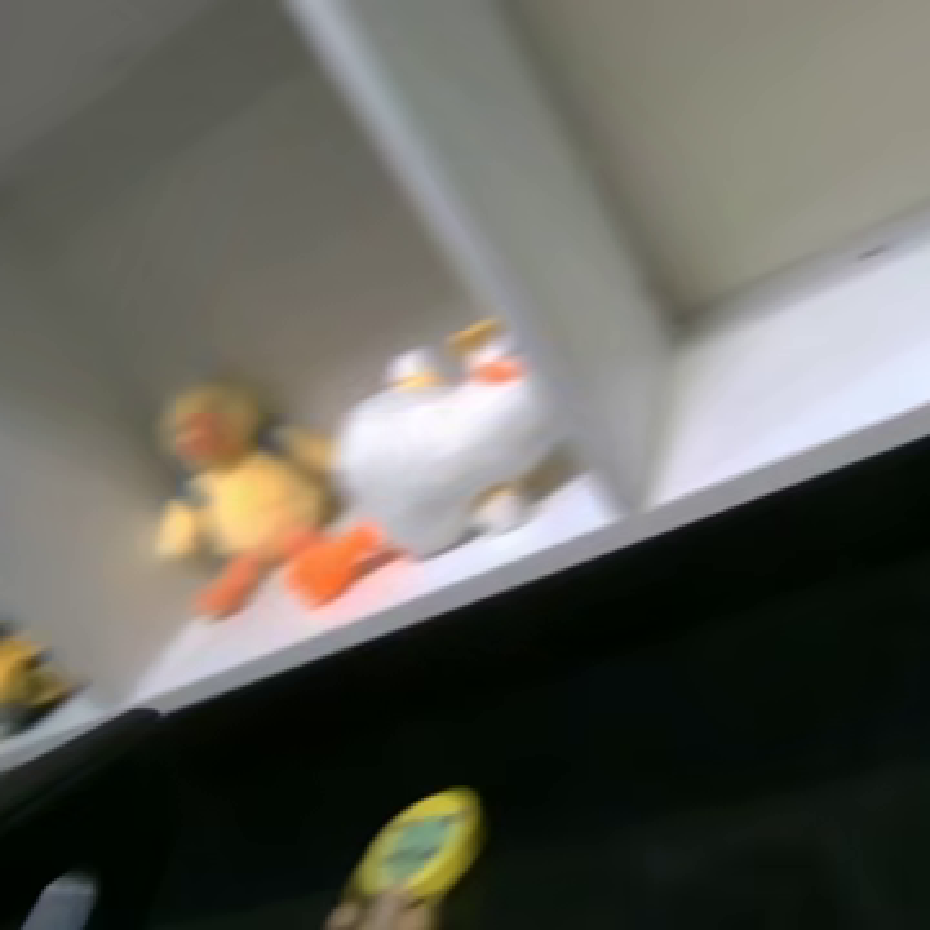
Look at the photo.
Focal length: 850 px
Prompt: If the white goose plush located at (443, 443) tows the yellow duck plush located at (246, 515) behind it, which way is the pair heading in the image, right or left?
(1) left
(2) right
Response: (2)

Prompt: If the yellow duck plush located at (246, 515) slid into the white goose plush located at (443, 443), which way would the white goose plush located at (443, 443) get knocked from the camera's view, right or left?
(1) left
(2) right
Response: (2)

